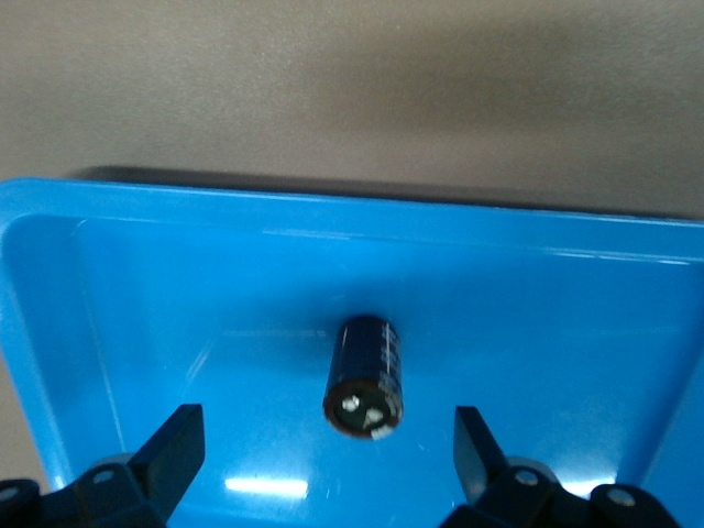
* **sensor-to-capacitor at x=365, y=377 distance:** 15.7 cm
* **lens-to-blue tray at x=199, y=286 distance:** 19.5 cm
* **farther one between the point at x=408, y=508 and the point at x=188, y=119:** The point at x=408, y=508
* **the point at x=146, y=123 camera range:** 16.8 cm
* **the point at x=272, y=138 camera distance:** 16.7 cm
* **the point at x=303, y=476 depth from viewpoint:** 24.2 cm
